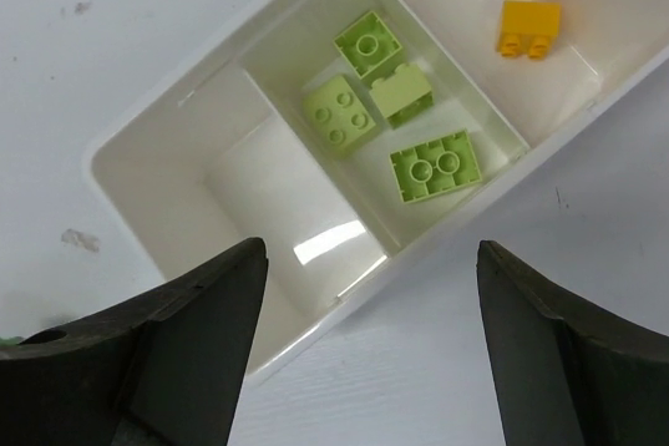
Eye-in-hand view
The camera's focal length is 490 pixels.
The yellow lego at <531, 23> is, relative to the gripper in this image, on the right.
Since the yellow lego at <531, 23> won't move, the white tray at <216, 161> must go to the right in the image to meet it.
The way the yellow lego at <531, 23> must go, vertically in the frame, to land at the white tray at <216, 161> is down.
